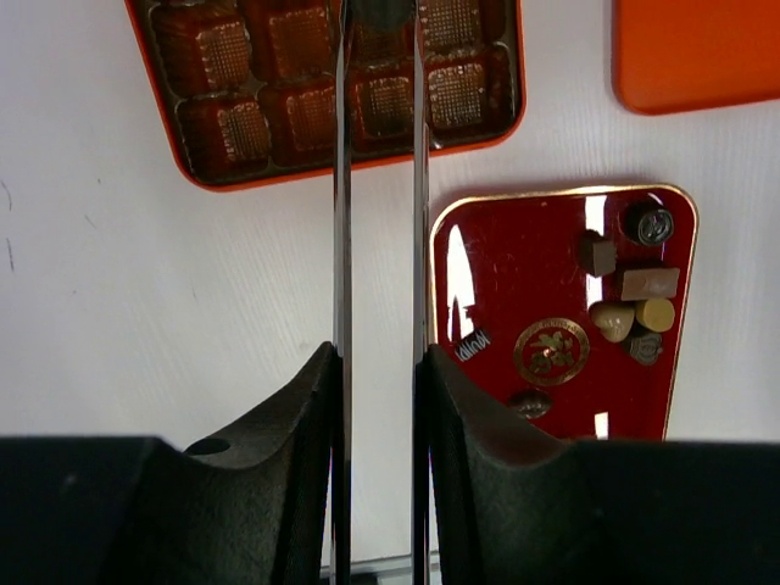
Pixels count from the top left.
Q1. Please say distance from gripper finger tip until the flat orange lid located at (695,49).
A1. ~0.271m

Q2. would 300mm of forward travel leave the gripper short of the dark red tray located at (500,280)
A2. no

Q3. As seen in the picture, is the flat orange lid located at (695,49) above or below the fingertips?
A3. above

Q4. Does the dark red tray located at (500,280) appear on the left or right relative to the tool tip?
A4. right

